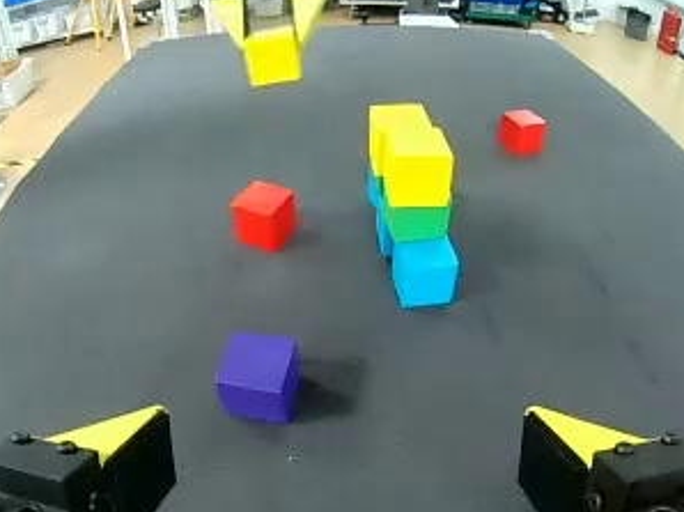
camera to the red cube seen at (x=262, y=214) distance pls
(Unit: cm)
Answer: about 28.8 centimetres
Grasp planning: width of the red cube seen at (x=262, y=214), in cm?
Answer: about 4.0 centimetres
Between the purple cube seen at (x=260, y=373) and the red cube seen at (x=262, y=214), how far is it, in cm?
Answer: about 11.6 centimetres
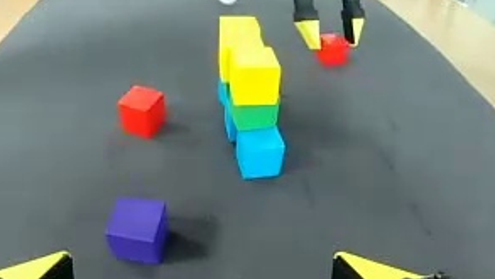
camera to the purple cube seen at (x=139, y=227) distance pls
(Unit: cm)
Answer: about 20.0 centimetres
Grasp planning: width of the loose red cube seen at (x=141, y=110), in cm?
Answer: about 4.1 centimetres
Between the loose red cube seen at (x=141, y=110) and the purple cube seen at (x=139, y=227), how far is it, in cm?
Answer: about 11.6 centimetres
